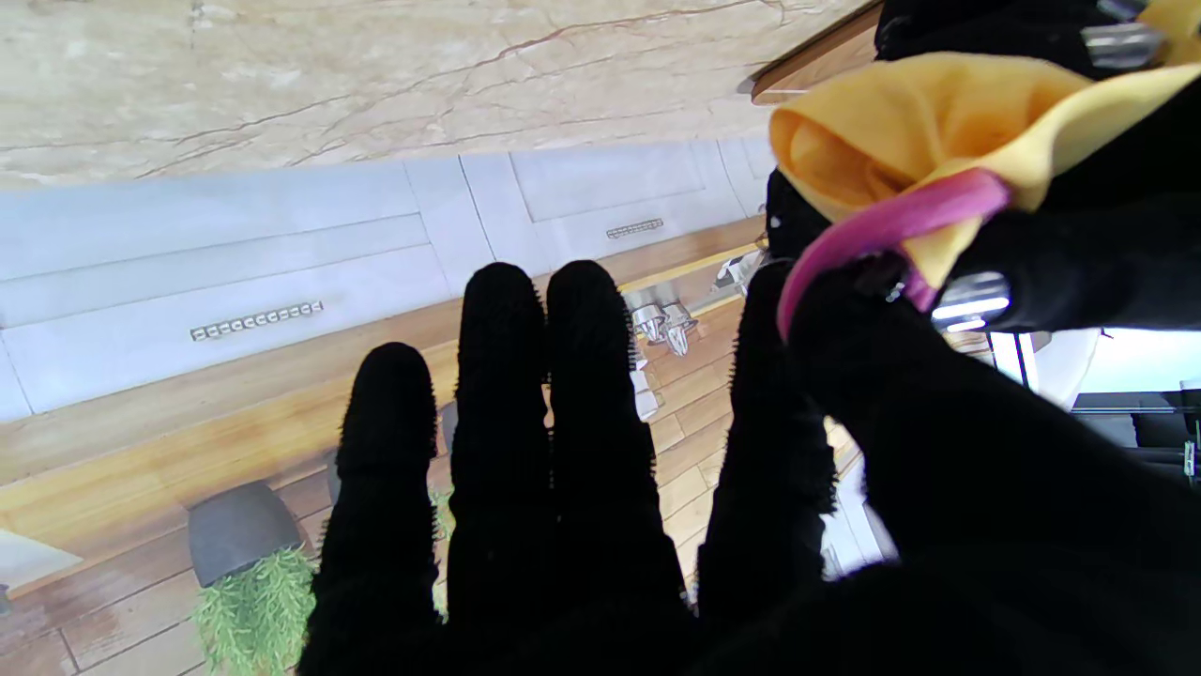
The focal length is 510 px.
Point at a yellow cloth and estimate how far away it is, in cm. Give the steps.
Position in the image: (927, 115)
Opposite edges: (982, 55), (1016, 207)
Apparent size = √((1016 − 982)² + (207 − 55)²) = 156 px
Physical size ≈ 2.8 cm
Distance = focal length × physical size ÷ apparent size = 510 × 2.8 ÷ 156 = 9.2 cm
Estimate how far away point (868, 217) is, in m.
0.084
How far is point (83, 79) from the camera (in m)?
0.205
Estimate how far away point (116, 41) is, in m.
0.190
